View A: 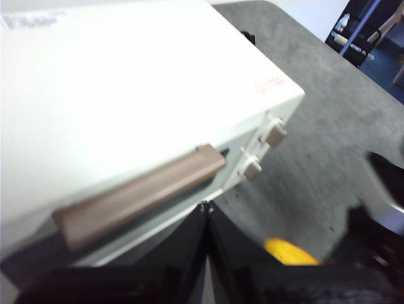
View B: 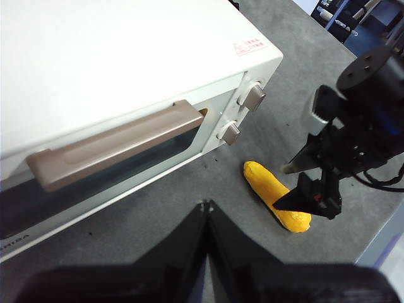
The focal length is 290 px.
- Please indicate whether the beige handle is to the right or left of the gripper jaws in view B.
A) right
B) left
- B
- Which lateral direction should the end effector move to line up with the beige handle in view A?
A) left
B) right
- A
